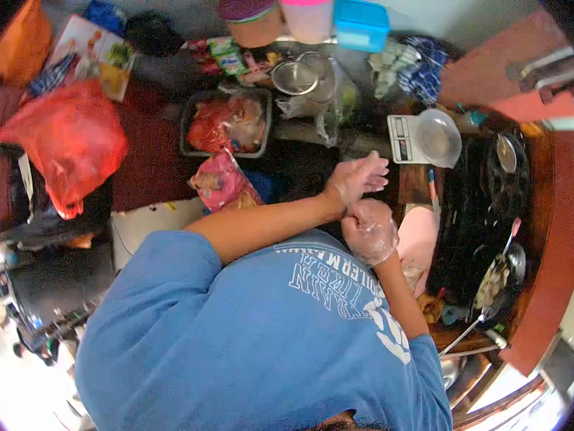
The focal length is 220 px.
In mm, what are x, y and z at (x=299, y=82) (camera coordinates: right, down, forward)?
(48, -474, 683)

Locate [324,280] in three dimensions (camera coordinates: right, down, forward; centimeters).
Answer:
(5.2, 8.9, 29.2)

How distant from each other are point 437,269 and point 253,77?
37.22 inches

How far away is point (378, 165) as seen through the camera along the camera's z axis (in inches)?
15.37

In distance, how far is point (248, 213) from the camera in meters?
0.375

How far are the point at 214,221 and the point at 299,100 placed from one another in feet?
1.975

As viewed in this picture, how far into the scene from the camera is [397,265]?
1.177ft

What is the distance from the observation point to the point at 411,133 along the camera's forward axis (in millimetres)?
570

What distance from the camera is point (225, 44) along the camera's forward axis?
476 mm

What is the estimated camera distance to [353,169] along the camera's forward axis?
0.363m

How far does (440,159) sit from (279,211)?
0.550 meters

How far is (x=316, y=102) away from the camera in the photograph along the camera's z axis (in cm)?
71.8

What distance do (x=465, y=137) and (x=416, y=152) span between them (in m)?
0.197

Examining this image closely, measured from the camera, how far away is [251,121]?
0.820m

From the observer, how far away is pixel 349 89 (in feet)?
2.438

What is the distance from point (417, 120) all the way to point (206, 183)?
2.723ft

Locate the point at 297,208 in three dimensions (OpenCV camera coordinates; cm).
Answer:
(1.8, -1.2, 38.5)
